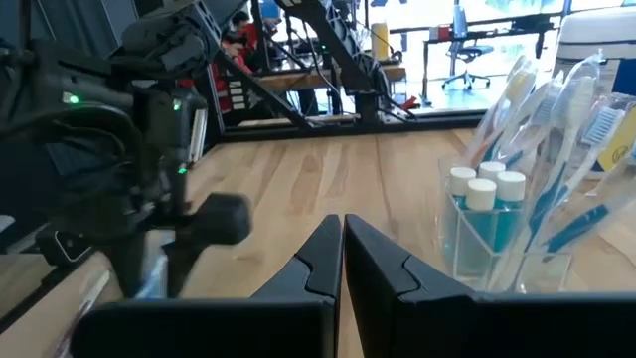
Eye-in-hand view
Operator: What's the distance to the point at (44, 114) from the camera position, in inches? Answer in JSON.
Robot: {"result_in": 8.5}
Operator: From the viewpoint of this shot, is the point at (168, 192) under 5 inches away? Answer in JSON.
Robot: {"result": false}
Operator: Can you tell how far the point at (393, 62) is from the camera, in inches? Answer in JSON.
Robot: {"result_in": 68.6}
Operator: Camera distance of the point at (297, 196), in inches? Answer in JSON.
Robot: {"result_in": 19.5}
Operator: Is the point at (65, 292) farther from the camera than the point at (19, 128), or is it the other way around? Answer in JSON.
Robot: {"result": "point at (65, 292)"}
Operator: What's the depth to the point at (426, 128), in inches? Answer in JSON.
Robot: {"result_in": 27.7}
